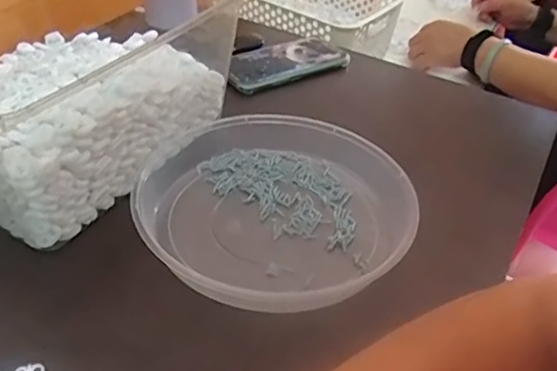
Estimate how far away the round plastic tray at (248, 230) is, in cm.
49.6
